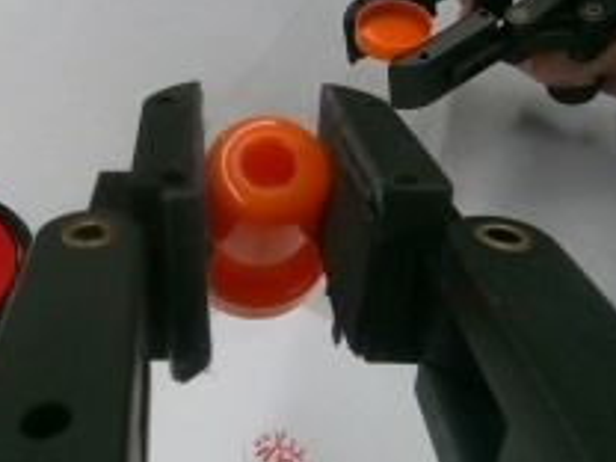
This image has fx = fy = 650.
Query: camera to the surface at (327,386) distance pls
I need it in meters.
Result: 0.221 m
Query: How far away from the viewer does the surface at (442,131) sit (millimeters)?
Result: 334 mm
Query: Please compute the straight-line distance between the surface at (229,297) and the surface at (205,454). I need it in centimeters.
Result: 10.9 cm
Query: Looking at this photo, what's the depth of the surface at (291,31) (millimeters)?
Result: 362 mm
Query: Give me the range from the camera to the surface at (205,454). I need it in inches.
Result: 7.7 in
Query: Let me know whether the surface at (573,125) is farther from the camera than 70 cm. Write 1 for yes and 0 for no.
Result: 0
